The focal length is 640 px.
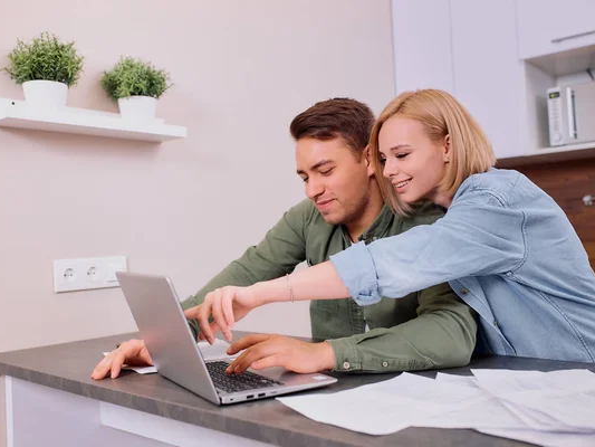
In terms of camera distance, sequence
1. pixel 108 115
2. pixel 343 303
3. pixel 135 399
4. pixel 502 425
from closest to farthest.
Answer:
pixel 502 425 < pixel 135 399 < pixel 343 303 < pixel 108 115

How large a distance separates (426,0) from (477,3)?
10.4 inches

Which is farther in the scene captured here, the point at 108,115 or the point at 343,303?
the point at 108,115

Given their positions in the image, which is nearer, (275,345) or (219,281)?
(275,345)

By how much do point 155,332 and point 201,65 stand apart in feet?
4.48

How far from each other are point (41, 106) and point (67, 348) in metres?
0.62

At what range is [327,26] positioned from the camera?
2.71 m

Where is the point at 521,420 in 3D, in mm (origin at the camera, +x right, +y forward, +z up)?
(248, 716, -218)

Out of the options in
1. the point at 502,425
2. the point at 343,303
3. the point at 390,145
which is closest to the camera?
the point at 502,425

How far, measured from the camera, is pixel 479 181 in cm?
113

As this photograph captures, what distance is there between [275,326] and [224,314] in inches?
54.3

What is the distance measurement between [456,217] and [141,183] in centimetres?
118

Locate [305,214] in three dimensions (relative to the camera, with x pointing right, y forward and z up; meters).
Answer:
(0.02, 1.67, 0.02)

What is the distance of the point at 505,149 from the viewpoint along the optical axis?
2.72 m

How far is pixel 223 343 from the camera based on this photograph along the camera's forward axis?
4.72 feet

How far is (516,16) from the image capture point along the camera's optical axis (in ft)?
8.75

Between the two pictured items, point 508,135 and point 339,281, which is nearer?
point 339,281

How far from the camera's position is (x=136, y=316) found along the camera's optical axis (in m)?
1.11

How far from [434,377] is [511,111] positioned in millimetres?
1965

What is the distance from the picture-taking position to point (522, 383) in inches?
34.9

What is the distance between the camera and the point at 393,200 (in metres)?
1.41

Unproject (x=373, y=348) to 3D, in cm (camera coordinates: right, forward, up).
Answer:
(12, 105, -20)

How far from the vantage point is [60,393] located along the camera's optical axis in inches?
50.8
